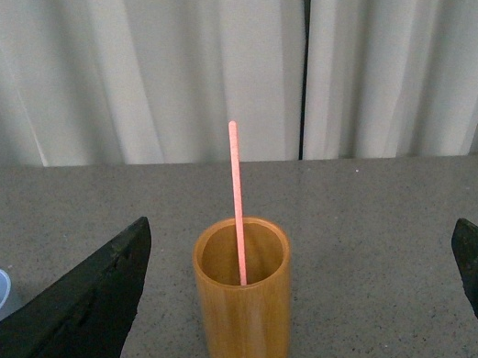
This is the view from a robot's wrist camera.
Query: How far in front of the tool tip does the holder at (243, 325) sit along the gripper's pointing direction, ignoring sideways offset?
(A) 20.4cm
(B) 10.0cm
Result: (B) 10.0cm
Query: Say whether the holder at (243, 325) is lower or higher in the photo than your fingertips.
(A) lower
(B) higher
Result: (A) lower
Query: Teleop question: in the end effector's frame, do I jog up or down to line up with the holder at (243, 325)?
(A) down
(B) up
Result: (A) down
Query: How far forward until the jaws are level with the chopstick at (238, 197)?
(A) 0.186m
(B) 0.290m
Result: (A) 0.186m
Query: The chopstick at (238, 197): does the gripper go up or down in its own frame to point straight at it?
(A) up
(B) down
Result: (B) down
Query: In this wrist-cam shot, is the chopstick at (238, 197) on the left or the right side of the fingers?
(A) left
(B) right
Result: (A) left
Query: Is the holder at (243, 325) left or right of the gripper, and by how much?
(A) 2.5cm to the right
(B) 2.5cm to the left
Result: (B) 2.5cm to the left
